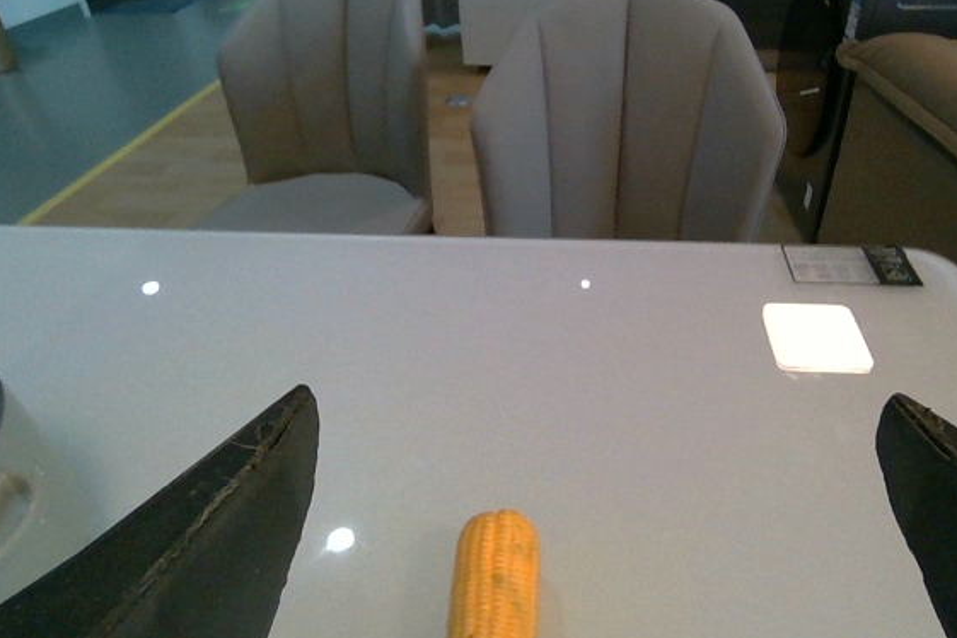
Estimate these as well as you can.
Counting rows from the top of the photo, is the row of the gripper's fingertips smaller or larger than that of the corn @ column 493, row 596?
Smaller
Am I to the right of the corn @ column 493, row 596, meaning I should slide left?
Yes
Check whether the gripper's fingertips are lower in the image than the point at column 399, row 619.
No
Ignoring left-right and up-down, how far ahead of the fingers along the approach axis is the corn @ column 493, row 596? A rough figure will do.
6 in
